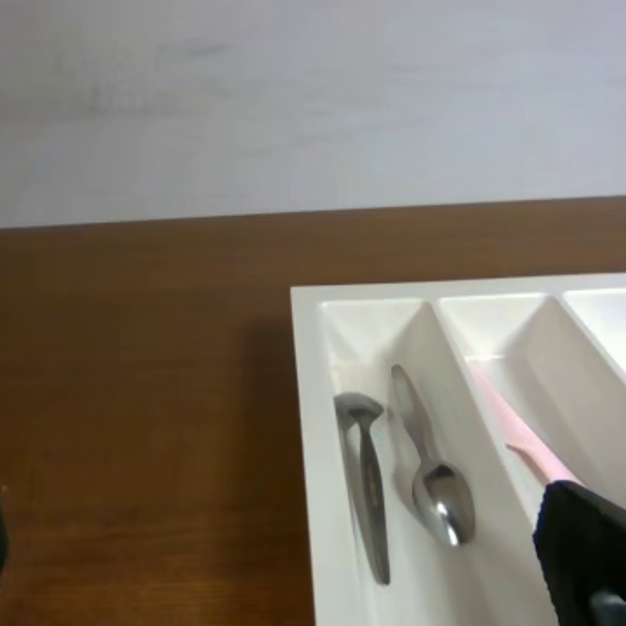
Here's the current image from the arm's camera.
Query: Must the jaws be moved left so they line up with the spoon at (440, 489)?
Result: no
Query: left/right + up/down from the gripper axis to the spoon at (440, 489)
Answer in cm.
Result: Move 8.5 cm right and 13.4 cm down.
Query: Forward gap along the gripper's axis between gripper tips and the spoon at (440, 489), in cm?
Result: About 14.7 cm along the axis.
